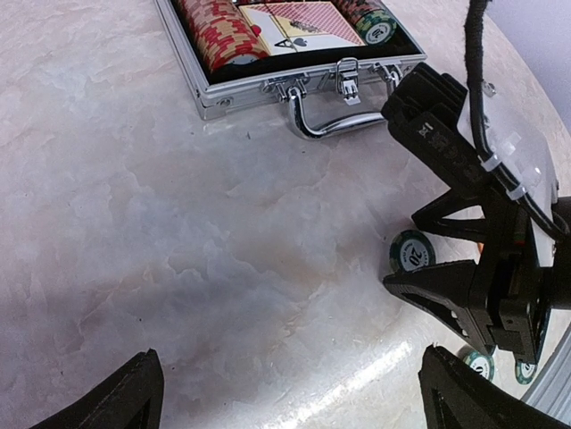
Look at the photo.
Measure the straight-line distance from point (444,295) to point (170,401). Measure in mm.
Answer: about 150mm
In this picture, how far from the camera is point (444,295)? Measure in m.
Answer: about 0.129m
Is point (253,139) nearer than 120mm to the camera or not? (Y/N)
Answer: N
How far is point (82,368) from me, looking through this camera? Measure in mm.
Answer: about 133mm
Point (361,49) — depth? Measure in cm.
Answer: about 21.2cm
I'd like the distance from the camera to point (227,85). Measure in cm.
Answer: about 17.3cm
